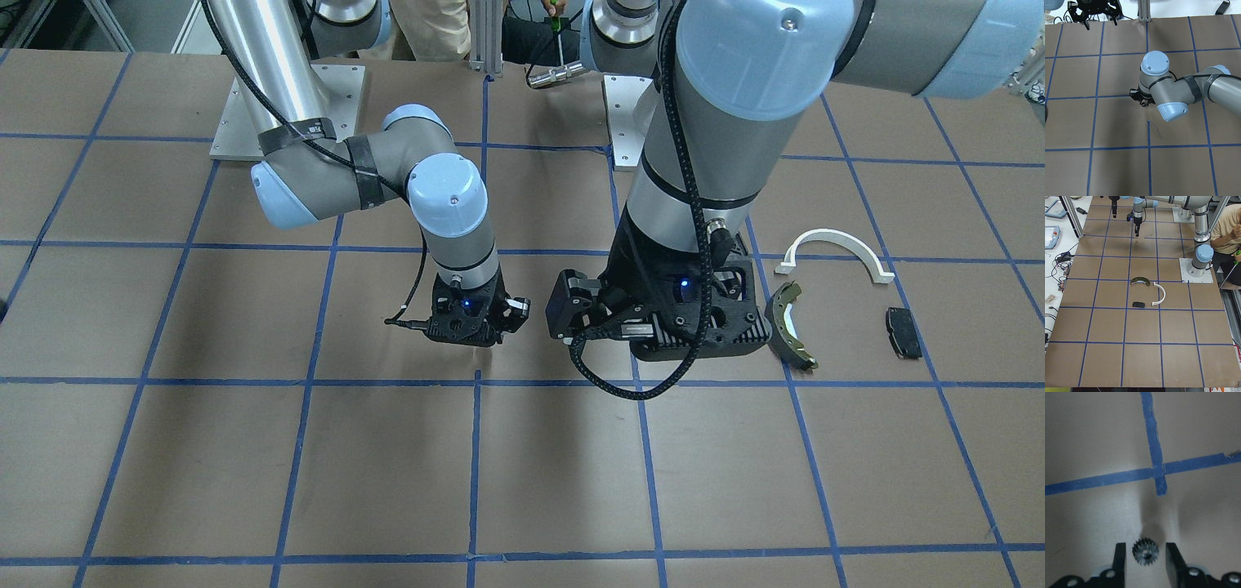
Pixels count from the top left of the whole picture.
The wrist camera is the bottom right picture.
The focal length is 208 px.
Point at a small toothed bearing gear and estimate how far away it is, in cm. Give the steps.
Position in the image: (1145, 553)
Edge pixels: (1135, 541), (1155, 561)
Span in the image = sqrt((1155 - 1135)**2 + (561 - 541)**2) = 28 px
Actual span ~ 2.5 cm
Distance = focal length * actual span / span in the image = 208 * 2.5 / 28 = 18.6 cm
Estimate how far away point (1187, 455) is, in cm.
17.8
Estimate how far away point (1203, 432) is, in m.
0.173
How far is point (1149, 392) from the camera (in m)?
0.176
